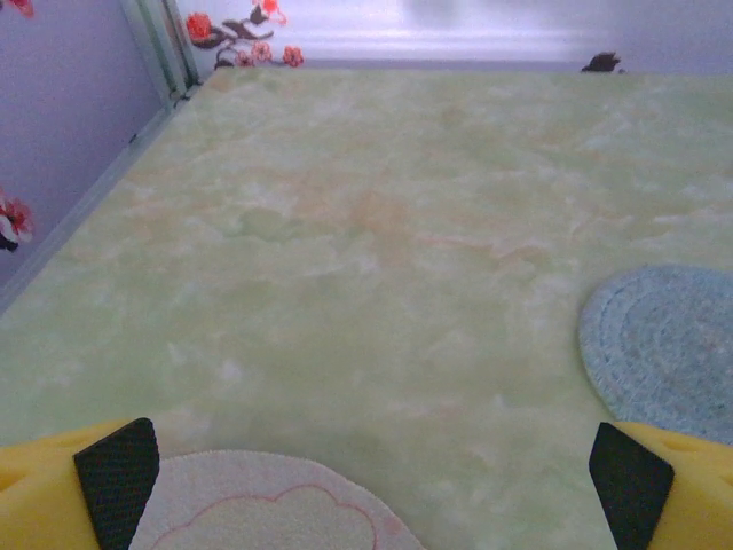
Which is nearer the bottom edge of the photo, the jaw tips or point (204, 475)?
Point (204, 475) is nearer the bottom of the photo than the jaw tips.
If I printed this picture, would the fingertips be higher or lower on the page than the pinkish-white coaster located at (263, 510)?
In the picture, the fingertips appear higher than the pinkish-white coaster located at (263, 510).
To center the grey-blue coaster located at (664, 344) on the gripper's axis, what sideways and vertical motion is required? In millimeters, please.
Aligning the claw with the grey-blue coaster located at (664, 344) in the tool frame takes 127 mm right and 49 mm down.
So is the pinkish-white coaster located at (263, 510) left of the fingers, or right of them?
Left!
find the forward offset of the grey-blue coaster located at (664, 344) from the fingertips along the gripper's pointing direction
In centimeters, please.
8.8 cm ahead.
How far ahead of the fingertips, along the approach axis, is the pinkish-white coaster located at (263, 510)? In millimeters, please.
The pinkish-white coaster located at (263, 510) is 29 mm ahead.
